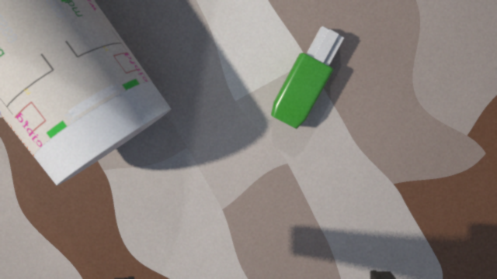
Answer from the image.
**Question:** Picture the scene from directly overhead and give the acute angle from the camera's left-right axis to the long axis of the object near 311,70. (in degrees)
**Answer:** 63°.

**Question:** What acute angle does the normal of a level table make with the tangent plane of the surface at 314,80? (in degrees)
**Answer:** 90°.

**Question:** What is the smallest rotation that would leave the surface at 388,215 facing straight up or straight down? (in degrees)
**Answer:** 0°.

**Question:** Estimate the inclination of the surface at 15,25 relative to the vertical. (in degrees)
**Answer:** 71°.

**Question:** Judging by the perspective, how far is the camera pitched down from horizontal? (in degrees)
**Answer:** 79°.

